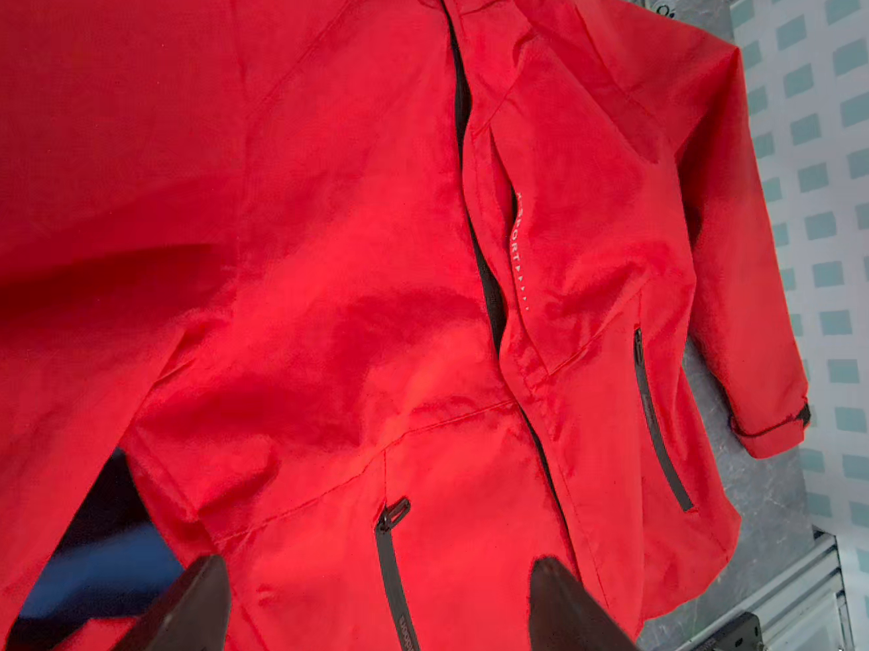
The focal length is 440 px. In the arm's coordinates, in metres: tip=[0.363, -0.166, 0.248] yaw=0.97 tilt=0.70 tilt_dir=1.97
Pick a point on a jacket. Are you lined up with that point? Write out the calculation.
Jacket: pixel (327, 223)
Going straight down, the gripper lands at: (268, 478)
Error right in the image ≈ 0.033 m
Error up in the image ≈ 0.122 m
Image right, in the arm's axes = (cos(yaw), sin(yaw)) = (cos(0.97), sin(0.97)) = (0.565, 0.825)
Image up, in the arm's axes = (-sin(yaw), cos(yaw)) = (-0.825, 0.565)
Move = error right · image right + error up · image up = 0.033 · (0.565, 0.825) + 0.122 · (-0.825, 0.565) = (-0.082, 0.096) m
New position = tip + move = (0.363, -0.166) + (-0.082, 0.096) = (0.281, -0.070) m
Length of the move = √((-0.082)² + 0.096²) = 0.126 m
Lined up (within 0.02 m)? 0.126 ≥ 0.02, so no
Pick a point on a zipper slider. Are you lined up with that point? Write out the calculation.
Zipper slider: pixel (398, 510)
Going straight down, the gripper lands at: (268, 478)
Error right in the image ≈ 0.092 m
Error up in the image ≈ -0.035 m
Image right, in the arm's axes = (cos(yaw), sin(yaw)) = (cos(0.97), sin(0.97)) = (0.565, 0.825)
Image up, in the arm's axes = (-sin(yaw), cos(yaw)) = (-0.825, 0.565)
Move = error right · image right + error up · image up = 0.092 · (0.565, 0.825) + (-0.035) · (-0.825, 0.565) = (0.081, 0.056) m
New position = tip + move = (0.363, -0.166) + (0.081, 0.056) = (0.444, -0.110) m
Length of the move = √(0.081² + 0.056²) = 0.098 m
Lined up (within 0.02 m)? 0.098 ≥ 0.02, so no
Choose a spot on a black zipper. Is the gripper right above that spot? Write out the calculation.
Black zipper: pixel (641, 369)
Going straight down, the gripper lands at: (268, 478)
Error right in the image ≈ 0.372 m
Error up in the image ≈ 0.051 m
Image right, in the arm's axes = (cos(yaw), sin(yaw)) = (cos(0.97), sin(0.97)) = (0.565, 0.825)
Image up, in the arm's axes = (-sin(yaw), cos(yaw)) = (-0.825, 0.565)
Move = error right · image right + error up · image up = 0.372 · (0.565, 0.825) + 0.051 · (-0.825, 0.565) = (0.168, 0.336) m
New position = tip + move = (0.363, -0.166) + (0.168, 0.336) = (0.531, 0.170) m
Length of the move = √(0.168² + 0.336²) = 0.376 m
Lined up (within 0.02 m)? 0.376 ≥ 0.02, so no
